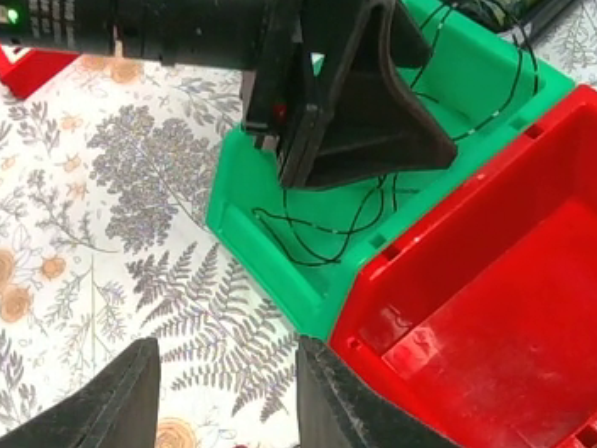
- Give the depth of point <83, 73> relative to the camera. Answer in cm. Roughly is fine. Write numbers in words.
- fifty-eight centimetres
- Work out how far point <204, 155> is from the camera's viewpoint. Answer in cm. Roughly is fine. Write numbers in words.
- forty-nine centimetres
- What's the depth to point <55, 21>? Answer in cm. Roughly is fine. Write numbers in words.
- twenty-four centimetres
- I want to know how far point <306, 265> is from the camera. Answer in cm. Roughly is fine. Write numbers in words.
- forty-two centimetres
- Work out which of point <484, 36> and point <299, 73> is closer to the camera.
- point <299, 73>
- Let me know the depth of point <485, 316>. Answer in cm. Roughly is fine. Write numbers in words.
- thirty-seven centimetres
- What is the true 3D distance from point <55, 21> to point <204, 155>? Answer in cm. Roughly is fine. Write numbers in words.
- twenty-five centimetres
